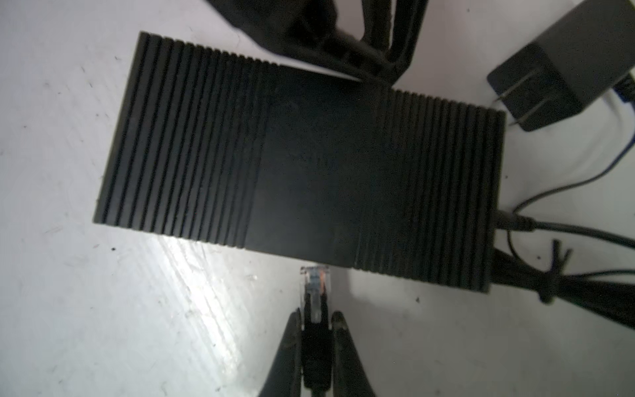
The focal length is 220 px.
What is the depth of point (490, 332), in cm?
10.7
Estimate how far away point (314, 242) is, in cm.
8.1
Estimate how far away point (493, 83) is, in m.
0.114
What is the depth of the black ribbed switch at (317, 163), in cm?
8.1
